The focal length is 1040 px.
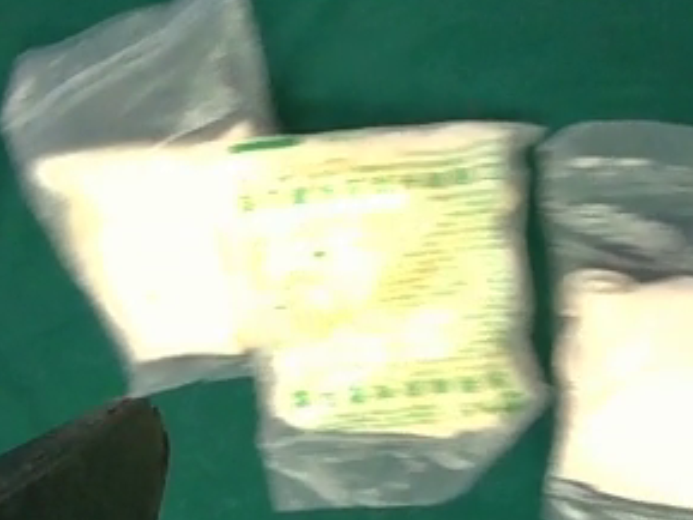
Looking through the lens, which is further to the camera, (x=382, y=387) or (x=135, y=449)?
(x=382, y=387)

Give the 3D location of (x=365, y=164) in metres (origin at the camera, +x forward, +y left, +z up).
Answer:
(0.299, -0.007, 0.027)

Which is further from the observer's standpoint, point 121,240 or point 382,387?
point 121,240

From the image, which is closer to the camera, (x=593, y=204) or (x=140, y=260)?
(x=593, y=204)

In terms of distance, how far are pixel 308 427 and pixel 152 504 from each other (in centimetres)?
17.6

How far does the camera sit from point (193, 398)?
1.202 ft

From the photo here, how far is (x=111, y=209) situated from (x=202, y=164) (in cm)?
3.7

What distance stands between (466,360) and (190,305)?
9.2 cm

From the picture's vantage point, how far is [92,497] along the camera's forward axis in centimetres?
12.9

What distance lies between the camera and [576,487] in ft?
1.028

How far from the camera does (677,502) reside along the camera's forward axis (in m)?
0.300

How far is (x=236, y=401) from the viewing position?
360 millimetres

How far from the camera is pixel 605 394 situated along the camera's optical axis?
302mm

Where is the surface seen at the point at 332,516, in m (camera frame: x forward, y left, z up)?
(0.358, 0.004, -0.088)

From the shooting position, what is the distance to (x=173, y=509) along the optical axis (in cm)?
38.2

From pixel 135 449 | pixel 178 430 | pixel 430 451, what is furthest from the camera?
pixel 178 430

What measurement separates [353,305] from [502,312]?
4.3 cm

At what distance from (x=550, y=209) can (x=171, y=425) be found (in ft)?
0.520

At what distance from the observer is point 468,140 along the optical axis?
296 mm

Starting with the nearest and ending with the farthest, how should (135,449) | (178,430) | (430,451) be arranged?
(135,449) < (430,451) < (178,430)

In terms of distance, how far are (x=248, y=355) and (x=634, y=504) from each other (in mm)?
133

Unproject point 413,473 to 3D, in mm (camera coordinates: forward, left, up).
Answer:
(329, -22, -68)

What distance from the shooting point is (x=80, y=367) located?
380 mm
